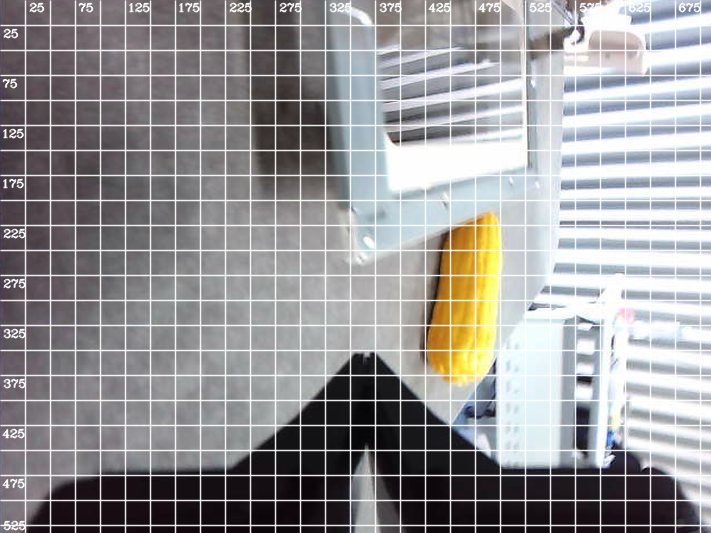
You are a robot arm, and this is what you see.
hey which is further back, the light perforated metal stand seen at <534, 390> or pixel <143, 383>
The light perforated metal stand seen at <534, 390>.
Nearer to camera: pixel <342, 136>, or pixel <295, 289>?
Pixel <342, 136>.
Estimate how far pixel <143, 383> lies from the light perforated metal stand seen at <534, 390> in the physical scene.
65.1 in.
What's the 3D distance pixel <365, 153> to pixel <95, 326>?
4.0 in.
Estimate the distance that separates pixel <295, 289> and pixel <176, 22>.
4.3 in.
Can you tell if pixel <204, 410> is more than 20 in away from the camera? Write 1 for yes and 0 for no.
0
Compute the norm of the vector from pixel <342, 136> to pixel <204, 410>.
4.2 in.
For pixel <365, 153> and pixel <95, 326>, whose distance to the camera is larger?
Pixel <365, 153>.
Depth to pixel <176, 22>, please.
6.6 in.
